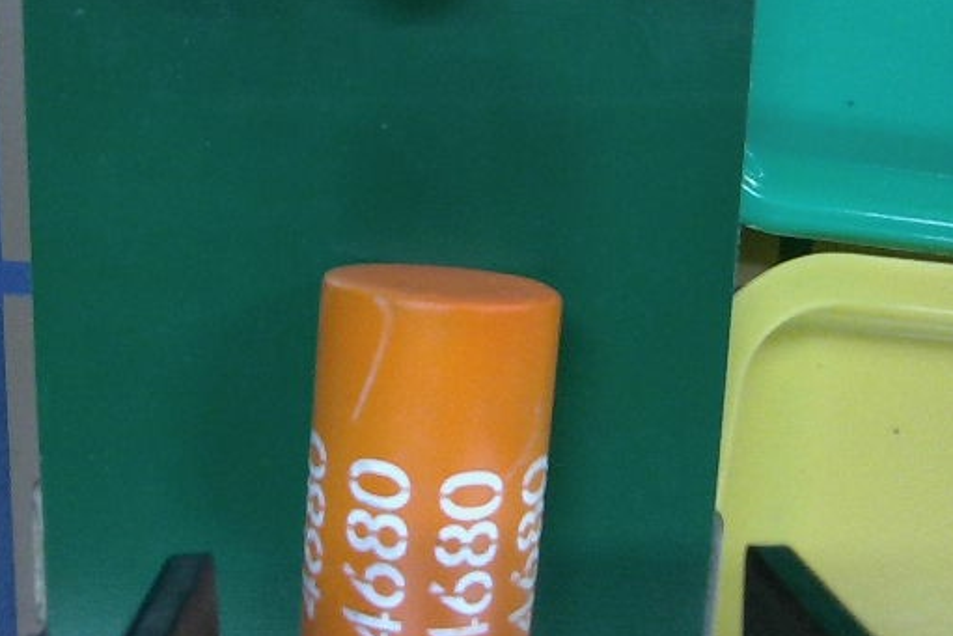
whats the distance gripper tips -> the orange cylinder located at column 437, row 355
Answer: around 47 millimetres
